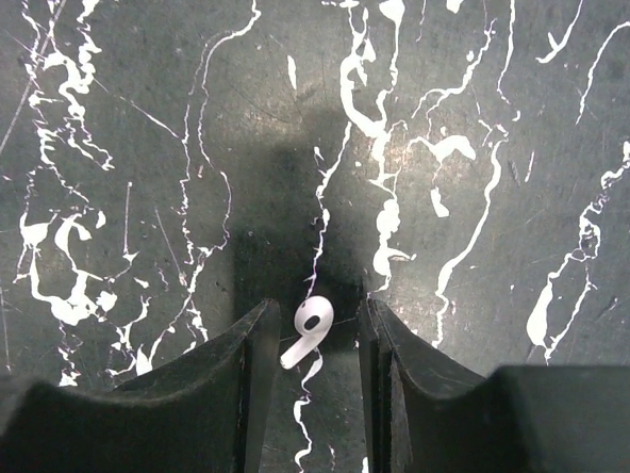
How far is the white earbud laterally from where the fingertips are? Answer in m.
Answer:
Left 0.002 m
